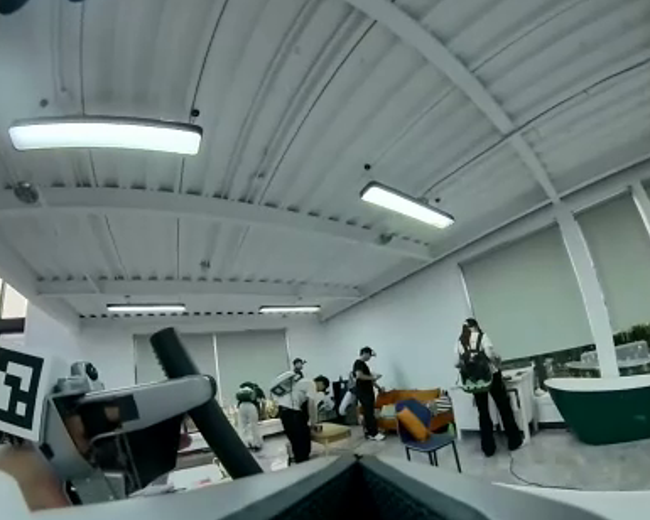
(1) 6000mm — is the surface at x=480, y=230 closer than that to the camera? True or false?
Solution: True
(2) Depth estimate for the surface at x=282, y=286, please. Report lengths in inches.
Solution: 160.1in
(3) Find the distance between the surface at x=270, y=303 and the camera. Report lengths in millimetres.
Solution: 4560mm
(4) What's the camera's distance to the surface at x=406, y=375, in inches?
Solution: 152.0in
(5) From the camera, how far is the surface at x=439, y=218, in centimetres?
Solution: 241.6cm
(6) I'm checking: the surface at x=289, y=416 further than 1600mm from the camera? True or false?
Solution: True
